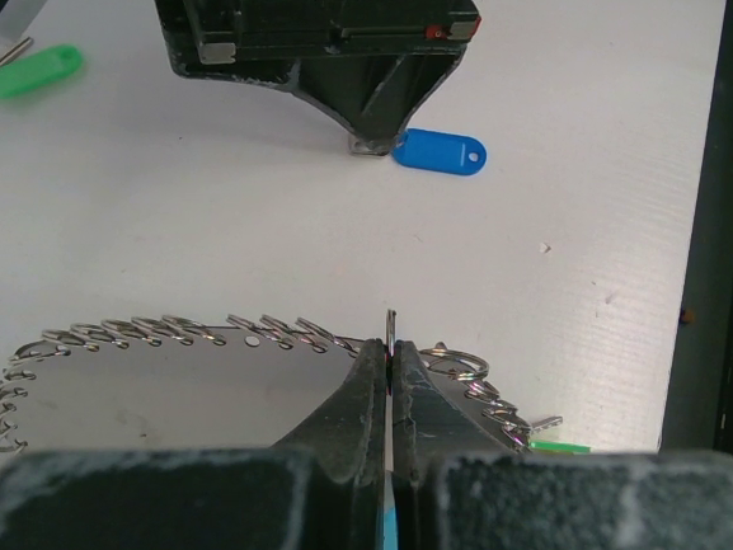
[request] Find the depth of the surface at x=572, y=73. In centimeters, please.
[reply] 29.7 centimeters
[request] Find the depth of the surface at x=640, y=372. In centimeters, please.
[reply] 24.4 centimeters
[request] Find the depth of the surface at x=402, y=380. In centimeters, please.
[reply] 10.9 centimeters
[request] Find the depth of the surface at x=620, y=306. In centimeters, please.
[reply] 25.4 centimeters
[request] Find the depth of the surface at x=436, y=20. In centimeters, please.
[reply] 17.7 centimeters
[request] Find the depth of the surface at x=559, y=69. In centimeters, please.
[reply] 29.7 centimeters
